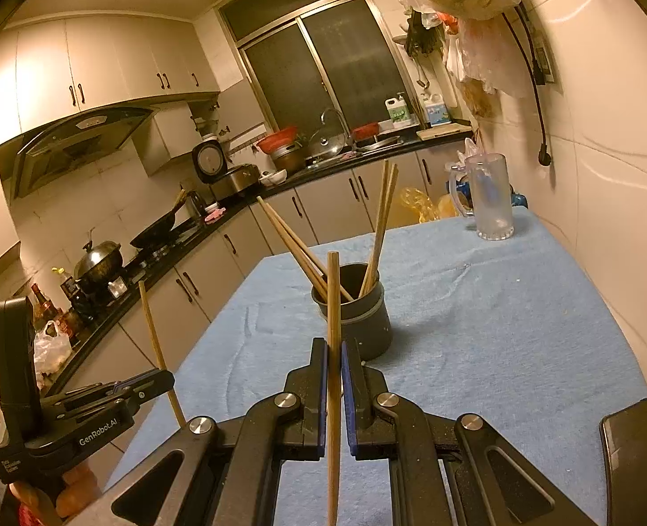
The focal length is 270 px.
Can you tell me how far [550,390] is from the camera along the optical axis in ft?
0.58

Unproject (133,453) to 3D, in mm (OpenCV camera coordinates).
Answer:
(-303, 293, 270)

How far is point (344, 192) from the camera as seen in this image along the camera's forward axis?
1.51m

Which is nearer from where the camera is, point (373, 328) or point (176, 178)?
point (373, 328)

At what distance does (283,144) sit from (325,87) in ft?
1.84

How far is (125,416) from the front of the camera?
4.32 inches

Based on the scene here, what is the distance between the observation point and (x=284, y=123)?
1.95m

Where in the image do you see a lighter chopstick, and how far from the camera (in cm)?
[333, 305], 11.5 cm

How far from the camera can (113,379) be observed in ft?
2.29

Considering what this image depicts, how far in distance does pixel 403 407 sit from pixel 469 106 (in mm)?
1137

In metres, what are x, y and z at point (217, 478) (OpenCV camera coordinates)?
(-0.031, 0.060, 0.055)

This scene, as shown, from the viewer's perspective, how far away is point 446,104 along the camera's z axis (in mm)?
1389

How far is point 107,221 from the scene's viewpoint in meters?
1.20

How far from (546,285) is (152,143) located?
1.94 meters

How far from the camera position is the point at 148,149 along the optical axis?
4.575 feet

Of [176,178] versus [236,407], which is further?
[176,178]

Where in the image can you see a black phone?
[633,455]

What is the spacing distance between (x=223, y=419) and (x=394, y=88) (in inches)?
81.89

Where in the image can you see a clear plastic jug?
(490,198)

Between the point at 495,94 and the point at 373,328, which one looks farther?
the point at 495,94
